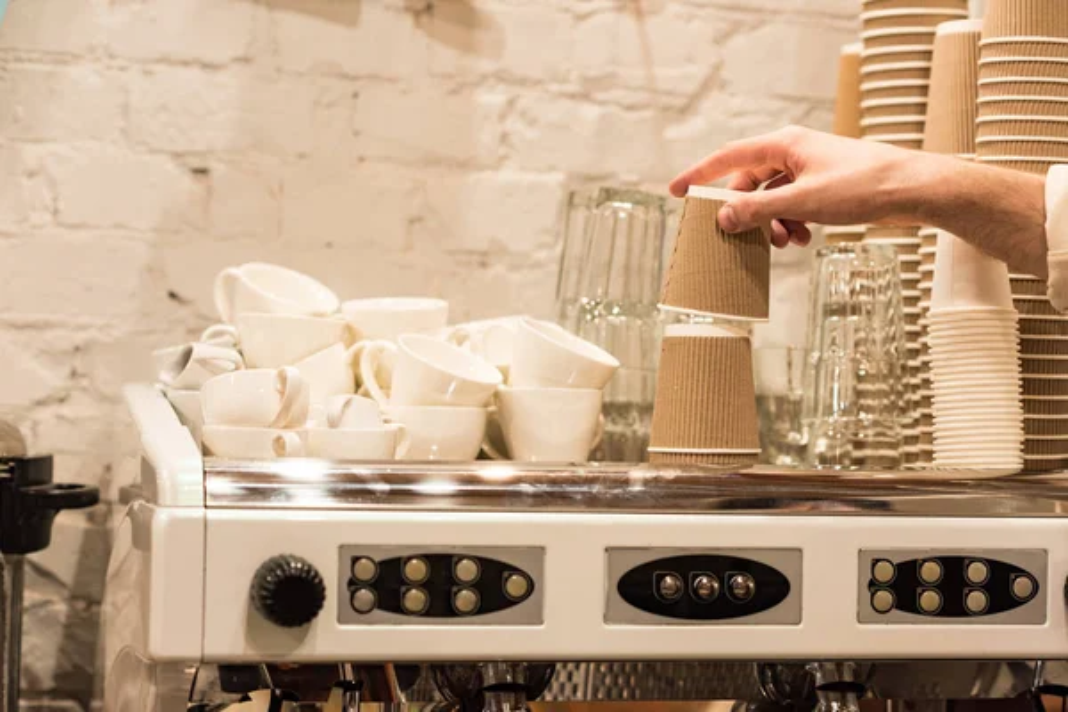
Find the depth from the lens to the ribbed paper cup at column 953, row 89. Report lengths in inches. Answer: 61.7 in.
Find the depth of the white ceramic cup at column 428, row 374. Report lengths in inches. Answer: 54.7 in.
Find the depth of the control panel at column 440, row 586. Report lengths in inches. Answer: 47.4 in.
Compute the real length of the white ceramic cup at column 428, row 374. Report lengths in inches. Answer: 3.8 in.
